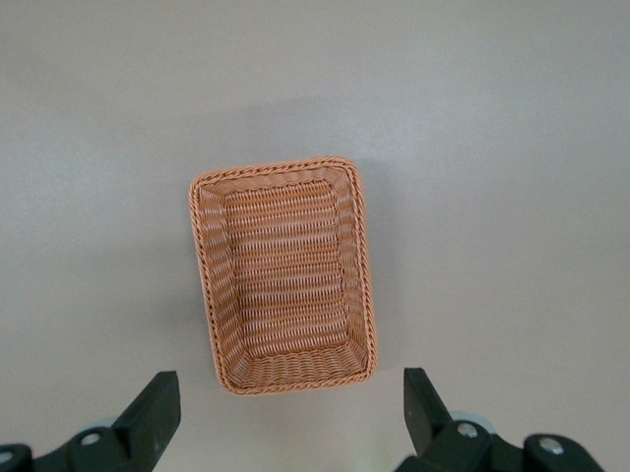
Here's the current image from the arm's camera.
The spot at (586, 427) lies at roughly 64.0 cm from the camera.
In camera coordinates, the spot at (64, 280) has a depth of 62.0 cm.
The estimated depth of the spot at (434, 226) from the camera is 59.7 cm.
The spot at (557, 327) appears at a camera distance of 61.6 cm.
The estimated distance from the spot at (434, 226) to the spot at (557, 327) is 26.7 cm.
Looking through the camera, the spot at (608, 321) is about 61.3 cm away.
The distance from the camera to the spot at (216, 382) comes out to 64.0 cm.
